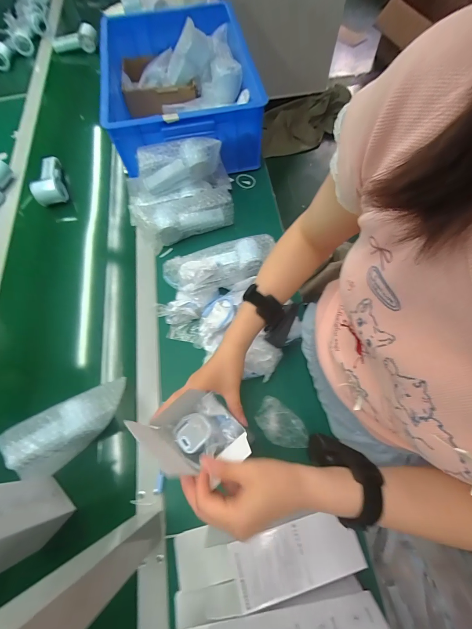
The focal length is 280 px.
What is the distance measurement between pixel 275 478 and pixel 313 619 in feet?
0.634

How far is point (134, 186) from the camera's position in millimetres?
650

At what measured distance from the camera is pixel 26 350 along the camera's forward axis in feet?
2.890

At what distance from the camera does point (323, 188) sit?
0.321m

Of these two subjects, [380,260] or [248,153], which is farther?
[248,153]

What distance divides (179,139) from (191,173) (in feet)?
0.223

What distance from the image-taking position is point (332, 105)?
1.906 m

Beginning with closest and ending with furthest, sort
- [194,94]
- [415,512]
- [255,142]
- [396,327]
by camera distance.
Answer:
[396,327], [415,512], [255,142], [194,94]

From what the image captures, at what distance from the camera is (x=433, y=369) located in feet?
0.608

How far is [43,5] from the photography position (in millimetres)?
1028

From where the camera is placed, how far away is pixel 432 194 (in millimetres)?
141

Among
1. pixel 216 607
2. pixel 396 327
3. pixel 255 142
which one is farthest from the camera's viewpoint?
pixel 255 142

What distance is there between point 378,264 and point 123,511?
0.589m

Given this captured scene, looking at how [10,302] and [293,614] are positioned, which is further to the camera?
[10,302]

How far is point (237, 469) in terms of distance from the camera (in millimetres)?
272

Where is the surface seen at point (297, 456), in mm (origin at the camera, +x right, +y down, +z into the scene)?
(102, 235, 463)

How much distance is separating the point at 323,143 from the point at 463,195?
2.157 metres

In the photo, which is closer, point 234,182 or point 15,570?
point 15,570

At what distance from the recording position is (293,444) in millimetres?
467

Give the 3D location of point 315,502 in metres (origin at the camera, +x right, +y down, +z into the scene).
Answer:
(0.076, 0.180, 0.267)

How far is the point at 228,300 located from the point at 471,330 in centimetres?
40.1

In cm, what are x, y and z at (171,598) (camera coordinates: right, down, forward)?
(-9.2, 40.2, 39.5)

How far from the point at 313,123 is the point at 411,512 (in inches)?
87.54
